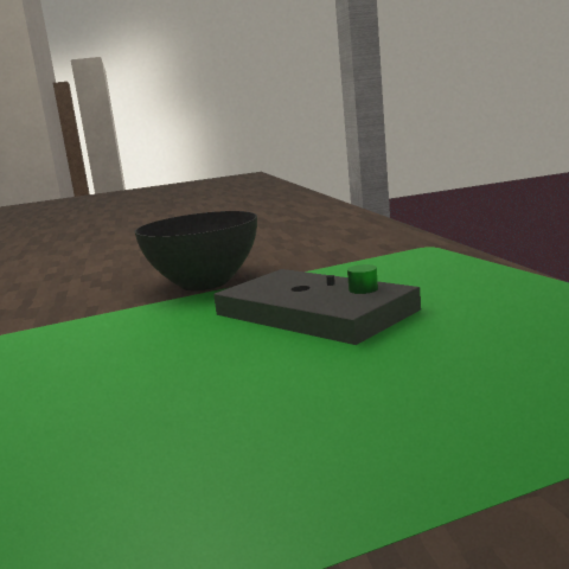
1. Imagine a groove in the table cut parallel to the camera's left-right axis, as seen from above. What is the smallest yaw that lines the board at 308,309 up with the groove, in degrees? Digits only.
43
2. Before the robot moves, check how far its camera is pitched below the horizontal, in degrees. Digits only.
16
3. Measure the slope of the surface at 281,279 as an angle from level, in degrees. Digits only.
0
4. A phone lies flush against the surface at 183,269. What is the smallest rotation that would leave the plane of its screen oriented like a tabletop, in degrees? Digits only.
57
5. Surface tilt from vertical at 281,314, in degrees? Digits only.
0
